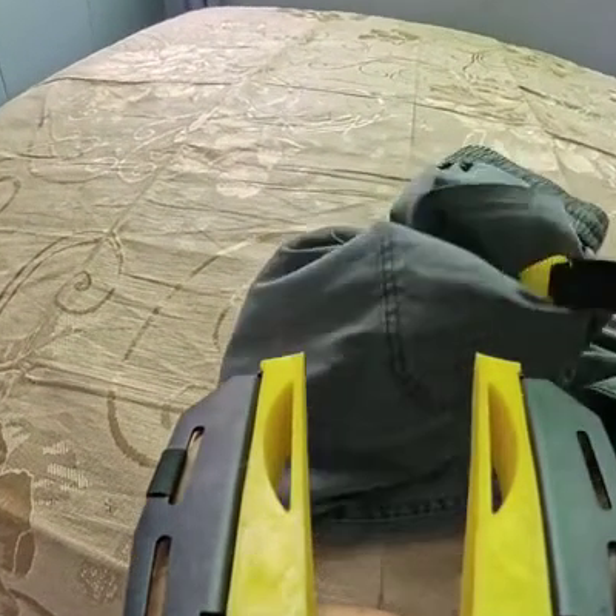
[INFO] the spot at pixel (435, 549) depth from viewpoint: 246 mm
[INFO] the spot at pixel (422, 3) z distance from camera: 1803 mm
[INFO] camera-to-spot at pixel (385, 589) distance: 230 mm
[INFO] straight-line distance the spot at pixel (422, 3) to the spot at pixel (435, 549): 2311 mm
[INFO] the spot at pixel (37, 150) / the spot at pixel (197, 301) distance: 514 mm
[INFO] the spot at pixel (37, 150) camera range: 660 mm
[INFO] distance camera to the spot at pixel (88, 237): 484 mm
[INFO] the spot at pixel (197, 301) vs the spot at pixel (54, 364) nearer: The spot at pixel (54, 364)
